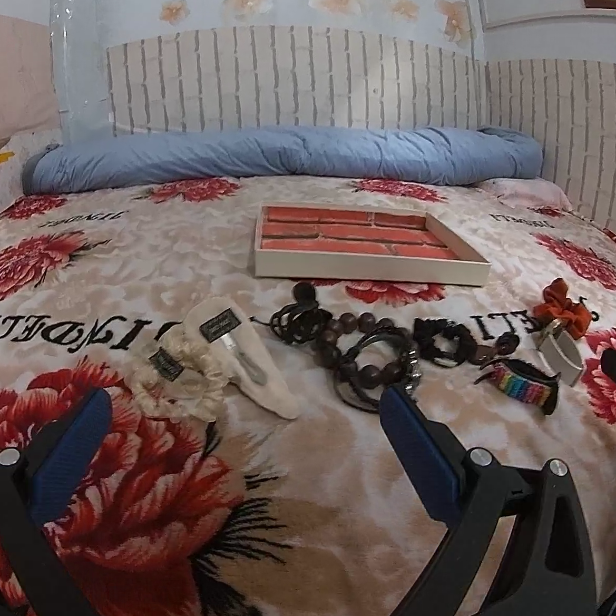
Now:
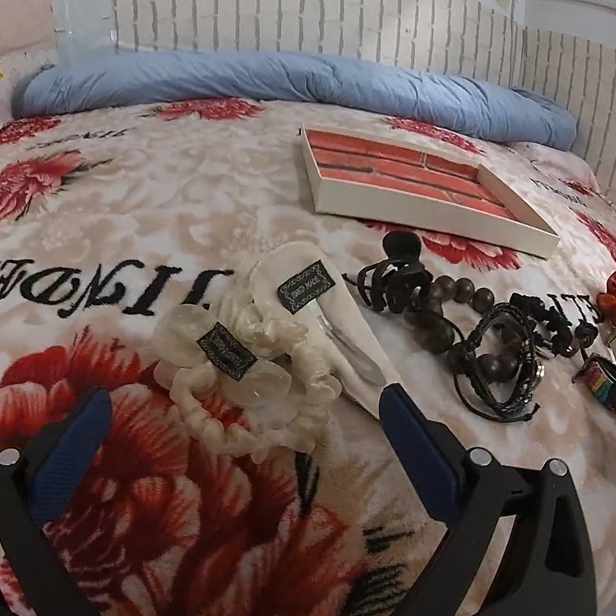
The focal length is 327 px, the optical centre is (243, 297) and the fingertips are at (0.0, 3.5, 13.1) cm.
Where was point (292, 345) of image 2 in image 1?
[199, 357]
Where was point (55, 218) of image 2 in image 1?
[65, 287]
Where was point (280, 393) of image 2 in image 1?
[200, 391]
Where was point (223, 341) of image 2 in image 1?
[163, 357]
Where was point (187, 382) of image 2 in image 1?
[139, 379]
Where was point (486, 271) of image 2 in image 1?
[401, 305]
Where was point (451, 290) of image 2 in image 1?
[351, 323]
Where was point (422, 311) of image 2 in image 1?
[318, 340]
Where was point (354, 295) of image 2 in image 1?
[260, 330]
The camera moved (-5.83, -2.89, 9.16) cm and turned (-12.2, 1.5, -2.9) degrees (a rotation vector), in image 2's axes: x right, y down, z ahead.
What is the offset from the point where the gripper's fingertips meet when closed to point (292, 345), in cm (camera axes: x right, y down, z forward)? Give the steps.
Same point in image 1: (199, 357)
Lens distortion: small
With the camera's turn undone = (199, 357) rotated by (12.2, -1.5, 2.9) degrees = (190, 284)
Disparity in x = 190 − 292 = -102 px
Pixels from centre = 190 − 243 = -53 px
Depth = (focal length × move right − pixels from centre × move ahead) / disparity = (327 × (-5.83) − (-53) × 9.16) / (-102) = (-1906.41 − (-485.48)) / (-102) = -1420.93 / (-102) = 13.9 cm
Right of the camera = (x − centre x) × depth / focal length = (292 − 243) × 13.9 / 327 = 2.1 cm
Down from the camera = (y − centre y) × depth / focal length = (345 − 297) × 13.9 / 327 = 2.0 cm
Offset = (right, down, depth) − fingertips = (2.1, 2.0, 13.9) − (0.0, 3.5, 13.1) = (2.1, -1.5, 0.8) cm
Is that point where the fingertips would close? maybe
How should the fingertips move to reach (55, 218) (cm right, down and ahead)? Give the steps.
Same point in image 1: (65, 287)
Lens distortion: too large to triangulate
Depth ≈ 28.3 cm
Right of the camera ≈ -19.1 cm
Down from the camera ≈ -8.0 cm
Offset = (right, down, depth) − fingertips = (-19.1, -8.0, 28.3) − (0.0, 3.5, 13.1) = (-19.1, -11.5, 15.2) cm
Is that point where the fingertips would close? no
